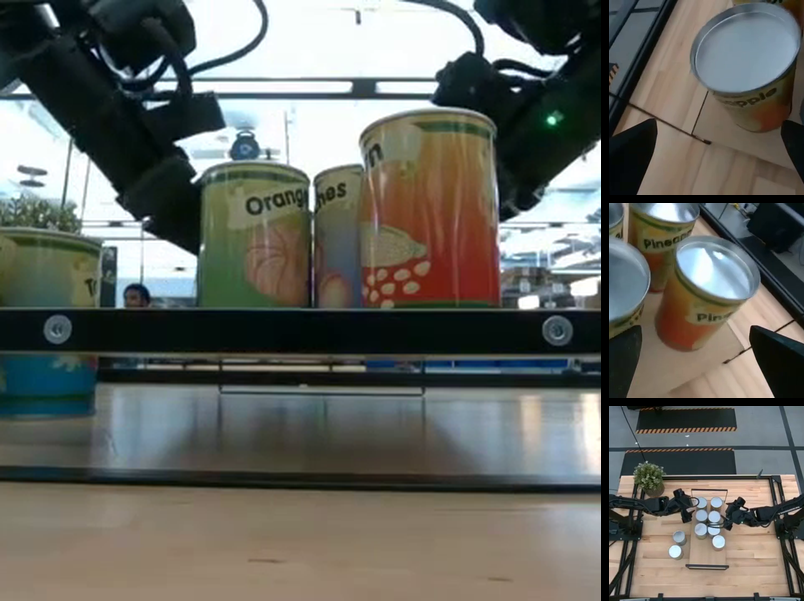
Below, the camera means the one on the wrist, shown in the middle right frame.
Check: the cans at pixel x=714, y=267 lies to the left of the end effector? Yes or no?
No.
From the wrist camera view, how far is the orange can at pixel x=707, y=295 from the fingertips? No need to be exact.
approx 1 in
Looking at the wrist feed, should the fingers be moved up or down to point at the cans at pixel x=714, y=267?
Direction: up.
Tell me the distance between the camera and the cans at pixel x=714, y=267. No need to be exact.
Its depth is about 5 in.
